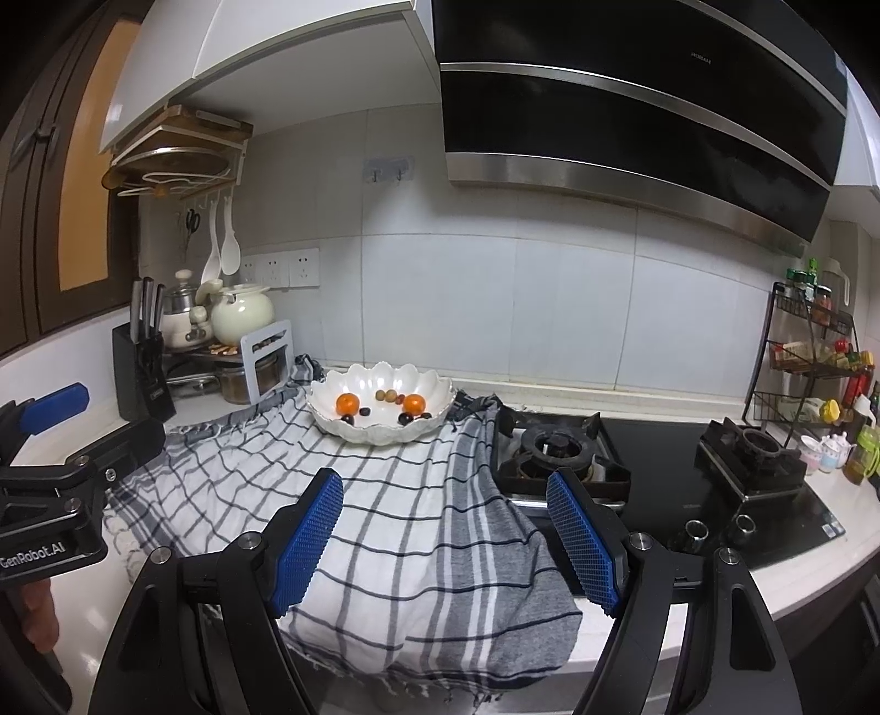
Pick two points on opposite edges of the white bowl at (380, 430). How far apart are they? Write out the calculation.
True span ≈ 27.6 cm
Opposite edges: (308, 397), (448, 409)
Span in pixels = √((448 − 308)² + (409 − 397)²) = 141 px
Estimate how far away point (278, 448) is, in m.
0.548
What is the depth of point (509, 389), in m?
0.760
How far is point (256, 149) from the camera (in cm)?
63.4
